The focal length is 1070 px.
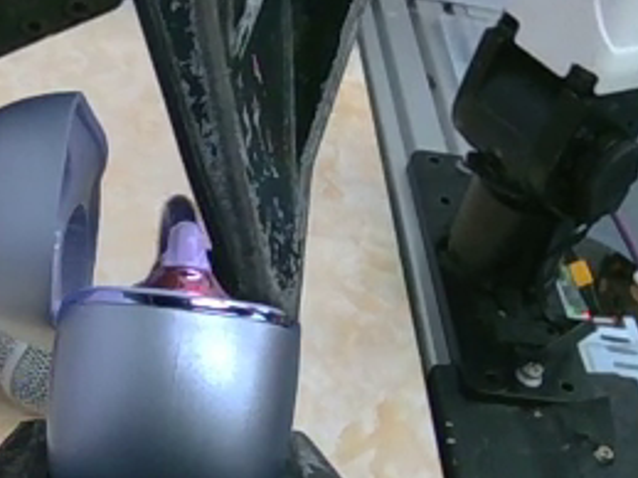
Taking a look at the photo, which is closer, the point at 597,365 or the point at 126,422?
the point at 126,422

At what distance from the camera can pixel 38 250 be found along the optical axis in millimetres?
108

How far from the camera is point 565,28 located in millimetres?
504

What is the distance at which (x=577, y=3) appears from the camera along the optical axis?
497 millimetres

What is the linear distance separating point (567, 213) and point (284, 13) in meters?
0.40

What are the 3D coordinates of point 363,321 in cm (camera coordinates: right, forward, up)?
(2.1, 57.4, -4.4)

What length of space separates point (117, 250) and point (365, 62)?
28.6 centimetres

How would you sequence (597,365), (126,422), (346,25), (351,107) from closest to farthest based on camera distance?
(126,422) → (346,25) → (597,365) → (351,107)

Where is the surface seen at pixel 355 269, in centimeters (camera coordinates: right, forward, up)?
(1.8, 60.5, -1.8)

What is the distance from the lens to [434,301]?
0.60 m

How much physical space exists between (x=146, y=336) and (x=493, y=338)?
48.3 cm

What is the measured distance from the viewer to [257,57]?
0.15m

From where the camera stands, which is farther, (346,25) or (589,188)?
(589,188)

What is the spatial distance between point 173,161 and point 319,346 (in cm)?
15.7

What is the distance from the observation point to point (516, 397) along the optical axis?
21.60 inches

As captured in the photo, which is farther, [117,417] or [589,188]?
[589,188]

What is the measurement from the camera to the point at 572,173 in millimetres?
526

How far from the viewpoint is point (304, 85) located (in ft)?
0.54

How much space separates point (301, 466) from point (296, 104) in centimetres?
6.1

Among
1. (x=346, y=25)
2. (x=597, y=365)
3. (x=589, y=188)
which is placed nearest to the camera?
(x=346, y=25)

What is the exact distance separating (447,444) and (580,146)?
0.15 metres

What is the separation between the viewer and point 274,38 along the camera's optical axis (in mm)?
155

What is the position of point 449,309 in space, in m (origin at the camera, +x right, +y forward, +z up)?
(0.067, 0.583, -0.038)
